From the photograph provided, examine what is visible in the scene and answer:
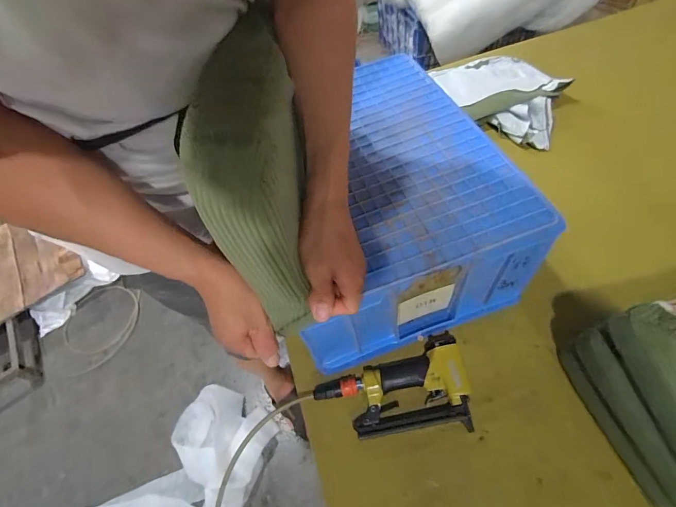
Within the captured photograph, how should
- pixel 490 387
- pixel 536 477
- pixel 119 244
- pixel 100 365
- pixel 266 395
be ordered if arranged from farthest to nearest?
1. pixel 100 365
2. pixel 266 395
3. pixel 490 387
4. pixel 536 477
5. pixel 119 244

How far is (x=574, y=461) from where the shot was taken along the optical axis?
0.499 m

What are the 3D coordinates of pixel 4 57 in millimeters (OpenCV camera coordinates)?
(-173, -102, 177)

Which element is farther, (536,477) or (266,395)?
(266,395)

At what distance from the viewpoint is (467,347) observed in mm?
605

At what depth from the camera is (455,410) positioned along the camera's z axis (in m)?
0.550

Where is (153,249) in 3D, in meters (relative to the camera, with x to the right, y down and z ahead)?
(-0.185, -0.004, 0.340)

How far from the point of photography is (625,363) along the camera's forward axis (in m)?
0.448

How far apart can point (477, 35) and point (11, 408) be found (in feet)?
7.179

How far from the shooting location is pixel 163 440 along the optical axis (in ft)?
3.465

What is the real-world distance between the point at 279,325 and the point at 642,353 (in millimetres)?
448

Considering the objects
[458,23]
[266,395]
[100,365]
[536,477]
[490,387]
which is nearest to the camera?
[536,477]

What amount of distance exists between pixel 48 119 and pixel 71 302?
54.94 inches

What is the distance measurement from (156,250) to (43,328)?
1.391 m

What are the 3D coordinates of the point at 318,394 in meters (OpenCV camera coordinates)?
(-0.033, 0.243, 0.585)

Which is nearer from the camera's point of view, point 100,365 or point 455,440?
point 455,440

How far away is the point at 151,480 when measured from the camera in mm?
986

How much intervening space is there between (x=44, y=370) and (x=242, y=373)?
0.737 metres

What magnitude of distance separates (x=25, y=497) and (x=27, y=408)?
10.77 inches

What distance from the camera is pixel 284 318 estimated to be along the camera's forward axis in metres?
0.390

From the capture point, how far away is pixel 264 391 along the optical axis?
1.122m

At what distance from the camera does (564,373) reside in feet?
1.858

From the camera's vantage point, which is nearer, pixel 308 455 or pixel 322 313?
pixel 322 313
